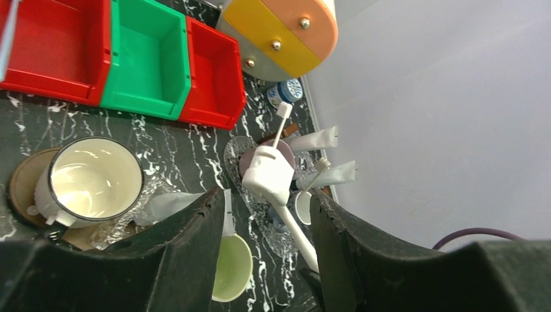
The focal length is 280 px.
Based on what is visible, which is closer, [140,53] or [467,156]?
[140,53]

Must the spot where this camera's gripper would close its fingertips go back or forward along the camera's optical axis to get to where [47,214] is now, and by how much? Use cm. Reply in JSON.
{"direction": "forward", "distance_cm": 14.7}

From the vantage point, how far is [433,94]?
707 mm

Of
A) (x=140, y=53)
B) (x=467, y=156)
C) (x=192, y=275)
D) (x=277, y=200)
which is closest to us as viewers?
(x=192, y=275)

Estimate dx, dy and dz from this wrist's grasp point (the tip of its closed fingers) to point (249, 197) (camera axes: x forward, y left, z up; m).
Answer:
(0.440, 0.041, -0.064)

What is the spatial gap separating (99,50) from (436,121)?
0.73 metres

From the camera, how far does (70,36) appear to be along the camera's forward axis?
1.355 feet

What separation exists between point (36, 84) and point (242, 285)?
0.37 m

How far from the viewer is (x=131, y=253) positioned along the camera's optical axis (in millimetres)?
61

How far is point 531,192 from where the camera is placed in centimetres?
59.0

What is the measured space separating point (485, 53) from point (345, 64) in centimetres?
34.9

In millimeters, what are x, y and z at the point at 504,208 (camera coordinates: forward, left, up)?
(621, -525, -111)

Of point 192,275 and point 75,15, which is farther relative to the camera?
point 75,15

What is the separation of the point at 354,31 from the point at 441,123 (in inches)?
14.66

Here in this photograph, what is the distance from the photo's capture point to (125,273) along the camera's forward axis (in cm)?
4.7

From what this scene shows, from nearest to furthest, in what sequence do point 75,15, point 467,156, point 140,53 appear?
1. point 75,15
2. point 140,53
3. point 467,156

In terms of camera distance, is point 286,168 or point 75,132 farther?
point 75,132

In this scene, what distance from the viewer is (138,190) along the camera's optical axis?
1.010ft

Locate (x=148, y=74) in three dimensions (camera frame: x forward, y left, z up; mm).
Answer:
(493, 215, 149)

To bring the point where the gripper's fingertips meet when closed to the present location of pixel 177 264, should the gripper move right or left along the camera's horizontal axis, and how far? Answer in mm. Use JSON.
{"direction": "left", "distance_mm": 22}

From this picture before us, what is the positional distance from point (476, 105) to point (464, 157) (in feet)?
0.41

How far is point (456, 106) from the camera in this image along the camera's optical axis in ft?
2.22

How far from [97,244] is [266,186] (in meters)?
0.33

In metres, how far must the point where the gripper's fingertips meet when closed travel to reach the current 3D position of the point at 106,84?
0.34

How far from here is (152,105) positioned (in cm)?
43.9

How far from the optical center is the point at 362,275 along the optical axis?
62 millimetres

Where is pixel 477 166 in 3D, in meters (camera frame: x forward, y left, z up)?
(0.651, -0.485, -0.017)
